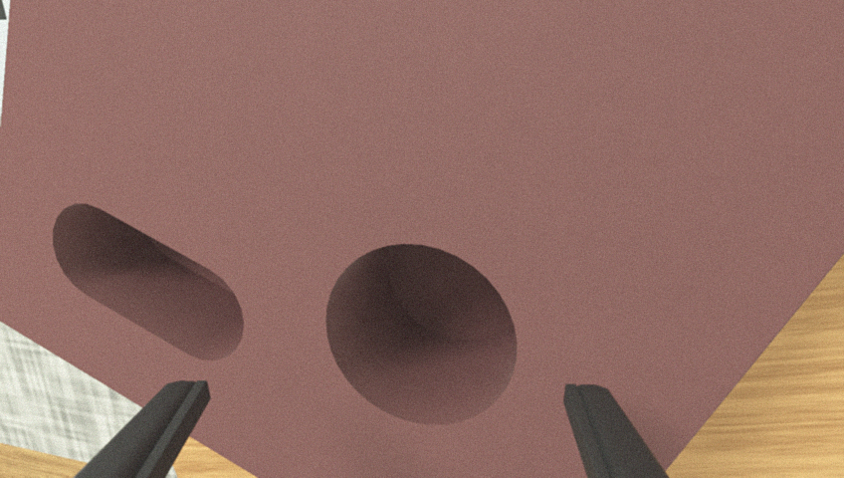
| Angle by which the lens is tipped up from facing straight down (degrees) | 24 |
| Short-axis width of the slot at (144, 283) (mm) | 31 |
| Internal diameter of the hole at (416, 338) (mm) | 50 |
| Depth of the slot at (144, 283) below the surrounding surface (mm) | 35 |
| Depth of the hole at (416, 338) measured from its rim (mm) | 48 |
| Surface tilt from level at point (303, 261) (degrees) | 0 |
